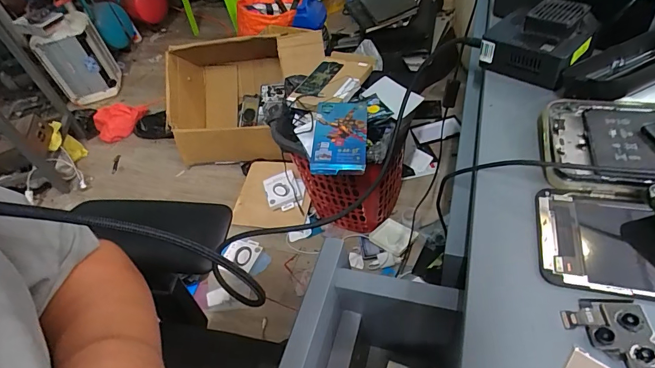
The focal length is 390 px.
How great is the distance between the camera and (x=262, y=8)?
197.5cm

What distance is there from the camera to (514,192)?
27.2cm

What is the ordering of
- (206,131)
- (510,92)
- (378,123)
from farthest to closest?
(206,131) > (378,123) > (510,92)

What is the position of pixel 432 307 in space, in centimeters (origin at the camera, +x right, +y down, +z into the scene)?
(7.7, 9.1, 28.6)

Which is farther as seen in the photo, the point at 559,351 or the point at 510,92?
the point at 510,92

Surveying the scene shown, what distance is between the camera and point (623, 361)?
19.4 centimetres

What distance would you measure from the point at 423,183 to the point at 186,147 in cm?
87.4

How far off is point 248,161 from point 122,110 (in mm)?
699

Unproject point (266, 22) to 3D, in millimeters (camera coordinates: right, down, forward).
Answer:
(-270, -710, 1705)

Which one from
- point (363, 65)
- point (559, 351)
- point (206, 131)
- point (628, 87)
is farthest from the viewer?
point (206, 131)

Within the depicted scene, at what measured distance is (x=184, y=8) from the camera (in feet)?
8.050

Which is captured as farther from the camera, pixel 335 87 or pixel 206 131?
pixel 206 131

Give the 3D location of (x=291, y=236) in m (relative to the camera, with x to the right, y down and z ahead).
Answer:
(-0.111, 0.162, 1.187)

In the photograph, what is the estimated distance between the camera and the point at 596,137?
27.6 cm

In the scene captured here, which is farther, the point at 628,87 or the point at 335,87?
the point at 335,87

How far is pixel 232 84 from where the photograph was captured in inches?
61.48

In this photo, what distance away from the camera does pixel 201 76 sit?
1452 millimetres

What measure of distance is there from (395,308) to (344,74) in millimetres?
817

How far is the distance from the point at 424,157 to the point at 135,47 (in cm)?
195.6

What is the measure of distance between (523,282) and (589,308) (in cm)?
3.4

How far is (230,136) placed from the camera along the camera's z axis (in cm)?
135.4

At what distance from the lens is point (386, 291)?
11.64 inches

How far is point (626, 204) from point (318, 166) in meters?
0.588
